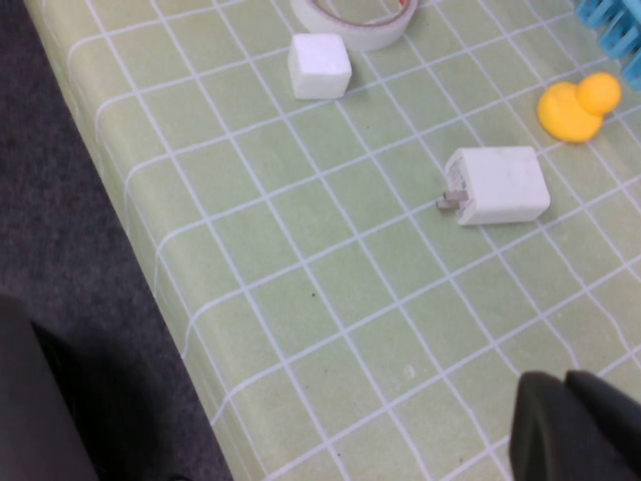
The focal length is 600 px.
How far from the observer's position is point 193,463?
786mm

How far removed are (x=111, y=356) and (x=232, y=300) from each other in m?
0.540

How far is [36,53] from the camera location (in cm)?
96.9

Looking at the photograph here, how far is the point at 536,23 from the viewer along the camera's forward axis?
0.470 meters

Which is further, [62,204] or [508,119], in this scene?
[62,204]

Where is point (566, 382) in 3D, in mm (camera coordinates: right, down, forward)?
(45, 24, 108)

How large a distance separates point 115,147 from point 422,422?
237mm

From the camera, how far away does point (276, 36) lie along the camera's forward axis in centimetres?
41.5

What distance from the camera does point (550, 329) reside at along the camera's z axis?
371 mm

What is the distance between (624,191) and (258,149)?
0.256 metres

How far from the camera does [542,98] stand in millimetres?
429

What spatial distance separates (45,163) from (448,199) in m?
0.716

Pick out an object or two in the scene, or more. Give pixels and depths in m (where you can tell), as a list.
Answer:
- white cube (321, 66): 0.380 m
- tape roll (353, 13)

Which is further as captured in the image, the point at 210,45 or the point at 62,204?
the point at 62,204

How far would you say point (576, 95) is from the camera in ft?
1.359

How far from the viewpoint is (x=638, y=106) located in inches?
18.07

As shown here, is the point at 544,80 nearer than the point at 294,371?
No

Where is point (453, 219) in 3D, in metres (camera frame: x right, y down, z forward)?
(0.089, -0.018, 0.386)
